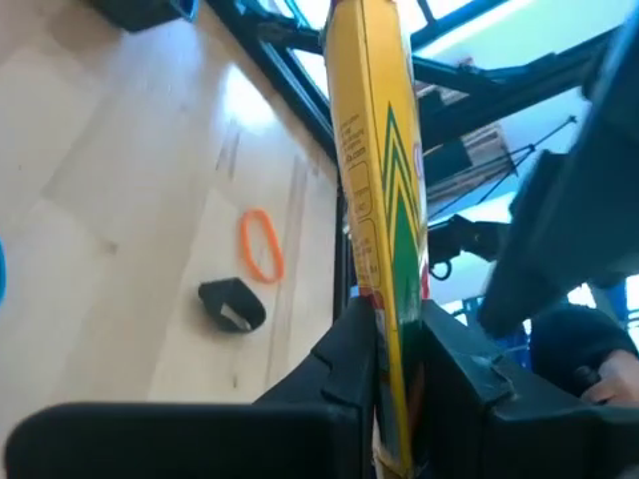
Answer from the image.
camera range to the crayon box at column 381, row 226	0.084 metres
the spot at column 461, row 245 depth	0.711 metres
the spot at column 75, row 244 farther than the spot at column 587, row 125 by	0.148 metres
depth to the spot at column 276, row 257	0.394 metres
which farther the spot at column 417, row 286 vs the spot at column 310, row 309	the spot at column 310, row 309
